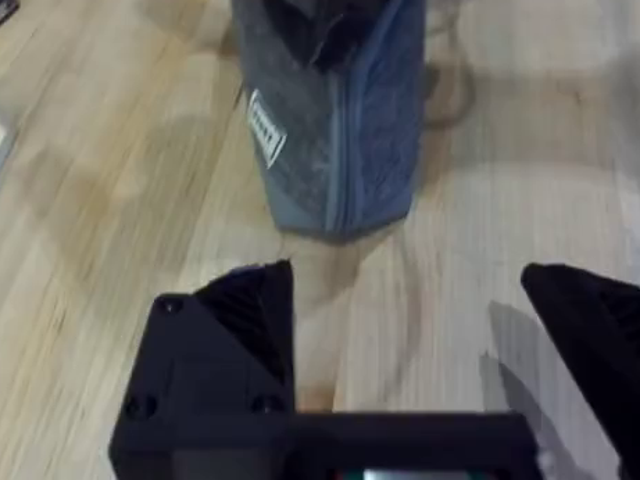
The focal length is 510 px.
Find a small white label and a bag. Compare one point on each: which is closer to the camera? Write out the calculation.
Small white label: at (265, 128), depth ≈ 25.5 cm
Bag: at (340, 114), depth ≈ 21.6 cm
Comparison: 21.6 < 25.5
Closer to the camera: bag
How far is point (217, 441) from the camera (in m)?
0.112
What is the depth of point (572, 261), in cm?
25.8
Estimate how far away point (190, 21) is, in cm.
37.0
